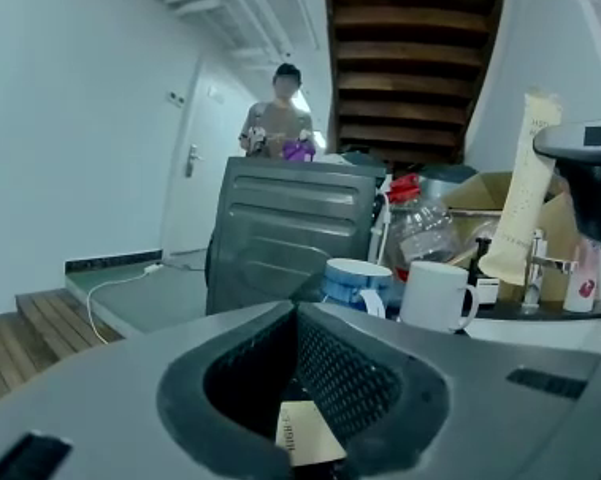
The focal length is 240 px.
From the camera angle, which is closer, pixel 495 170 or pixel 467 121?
pixel 495 170

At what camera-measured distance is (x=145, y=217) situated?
179.7 cm

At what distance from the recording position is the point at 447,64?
54.05 inches

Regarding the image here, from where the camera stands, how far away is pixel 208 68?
193.0 centimetres

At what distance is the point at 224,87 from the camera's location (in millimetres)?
2255

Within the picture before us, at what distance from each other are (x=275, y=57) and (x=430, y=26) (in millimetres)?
1646

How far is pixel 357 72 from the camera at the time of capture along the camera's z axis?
169.9 cm

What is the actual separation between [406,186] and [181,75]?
2.135m

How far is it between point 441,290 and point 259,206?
579mm

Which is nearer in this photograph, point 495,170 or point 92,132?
point 92,132

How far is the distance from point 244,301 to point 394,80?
2.001 meters

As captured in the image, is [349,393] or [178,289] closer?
[349,393]

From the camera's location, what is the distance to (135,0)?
3.085 feet

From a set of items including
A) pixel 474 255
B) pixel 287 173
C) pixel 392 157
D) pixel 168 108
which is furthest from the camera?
pixel 392 157

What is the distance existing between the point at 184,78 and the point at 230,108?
80.2cm

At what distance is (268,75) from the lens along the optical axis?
299.5 cm

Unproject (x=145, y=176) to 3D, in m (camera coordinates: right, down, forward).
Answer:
(-1.265, -0.467, 1.677)

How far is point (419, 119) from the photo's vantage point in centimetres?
187.7

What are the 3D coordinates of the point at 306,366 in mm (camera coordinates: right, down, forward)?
(3, 57, 106)

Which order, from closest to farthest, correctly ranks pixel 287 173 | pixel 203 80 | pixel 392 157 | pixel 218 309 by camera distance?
pixel 287 173 → pixel 218 309 → pixel 203 80 → pixel 392 157

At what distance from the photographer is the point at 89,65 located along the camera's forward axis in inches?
35.98

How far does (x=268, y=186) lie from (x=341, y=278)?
553mm

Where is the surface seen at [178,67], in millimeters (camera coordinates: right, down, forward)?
(-1089, -1474, 1591)
